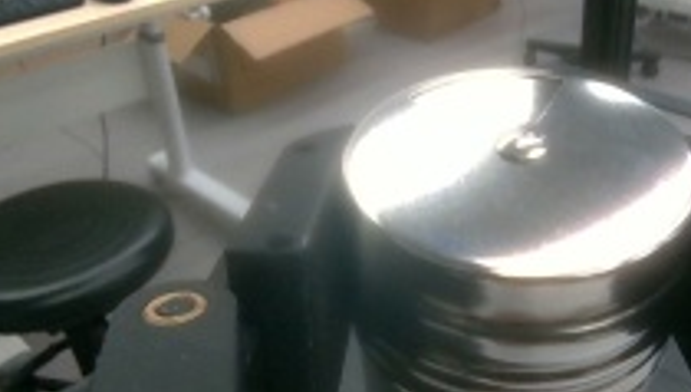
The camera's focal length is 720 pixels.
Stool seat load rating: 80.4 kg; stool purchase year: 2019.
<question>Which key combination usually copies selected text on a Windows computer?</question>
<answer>Ctrl+C</answer>
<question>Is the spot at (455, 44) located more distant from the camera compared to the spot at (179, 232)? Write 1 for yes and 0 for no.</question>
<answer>1</answer>
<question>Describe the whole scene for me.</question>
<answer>A polished metal container with a round lid fills the right side of the view, next to dark gripper parts. To the left is a round black stool beside a table with a pale leg. Cardboard boxes sit on the grey floor in the background.</answer>
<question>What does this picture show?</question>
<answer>A shiny, round metal container with a lid stands in front of a black stool, a table leg and cardboard boxes.</answer>
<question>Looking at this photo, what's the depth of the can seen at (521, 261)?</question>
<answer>0.2 feet</answer>
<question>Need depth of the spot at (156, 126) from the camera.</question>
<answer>7.5 feet</answer>
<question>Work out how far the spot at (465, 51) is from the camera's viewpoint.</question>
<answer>8.6 feet</answer>
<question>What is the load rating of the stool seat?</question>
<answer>The stool seat's load rating is 80.4 kg.</answer>
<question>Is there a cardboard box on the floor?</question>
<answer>Yes, there is a cardboard box on the floor in the background.</answer>
